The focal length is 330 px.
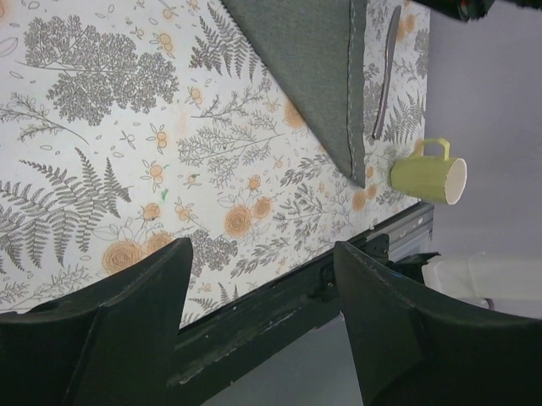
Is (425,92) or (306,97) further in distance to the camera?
(425,92)

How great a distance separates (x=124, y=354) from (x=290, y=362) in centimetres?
53.9

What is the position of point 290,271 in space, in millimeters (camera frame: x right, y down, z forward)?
(40, 101, 516)

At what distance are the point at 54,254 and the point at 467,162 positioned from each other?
0.747 metres

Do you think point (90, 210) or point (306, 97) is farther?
point (306, 97)

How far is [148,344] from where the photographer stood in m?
0.096

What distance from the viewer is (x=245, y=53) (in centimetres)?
39.0

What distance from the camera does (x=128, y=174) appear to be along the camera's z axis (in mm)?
333

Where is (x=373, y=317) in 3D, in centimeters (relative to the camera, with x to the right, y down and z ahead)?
(3.1, 3.2, 9.4)

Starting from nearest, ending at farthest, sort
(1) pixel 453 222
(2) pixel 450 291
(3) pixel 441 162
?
(2) pixel 450 291, (3) pixel 441 162, (1) pixel 453 222

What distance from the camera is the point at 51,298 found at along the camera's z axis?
1.015 feet

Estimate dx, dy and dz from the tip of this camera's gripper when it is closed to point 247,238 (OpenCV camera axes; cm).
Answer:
(-2.1, 2.5, 29.9)

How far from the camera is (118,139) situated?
0.320m

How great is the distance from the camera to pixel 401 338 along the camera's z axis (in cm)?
7.5

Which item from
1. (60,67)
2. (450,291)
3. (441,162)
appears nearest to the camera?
(60,67)

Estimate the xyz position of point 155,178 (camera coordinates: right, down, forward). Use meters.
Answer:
(-0.116, -0.029, 0.352)

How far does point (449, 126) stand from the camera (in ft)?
2.292

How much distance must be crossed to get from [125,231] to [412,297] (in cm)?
31.7

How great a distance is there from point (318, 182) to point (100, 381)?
468 millimetres

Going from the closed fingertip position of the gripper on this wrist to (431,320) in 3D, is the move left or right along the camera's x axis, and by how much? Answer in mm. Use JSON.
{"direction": "right", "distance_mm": 33}

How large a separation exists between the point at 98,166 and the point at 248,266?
23.2 cm

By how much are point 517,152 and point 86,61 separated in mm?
717

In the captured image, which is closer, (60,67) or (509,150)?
(60,67)

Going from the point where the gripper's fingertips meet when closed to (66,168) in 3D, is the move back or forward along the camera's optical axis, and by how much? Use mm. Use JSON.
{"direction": "forward", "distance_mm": 148}

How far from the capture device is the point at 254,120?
418 mm

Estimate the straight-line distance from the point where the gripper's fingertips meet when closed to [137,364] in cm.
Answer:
7.4

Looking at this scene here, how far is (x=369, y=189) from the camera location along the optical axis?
23.95 inches
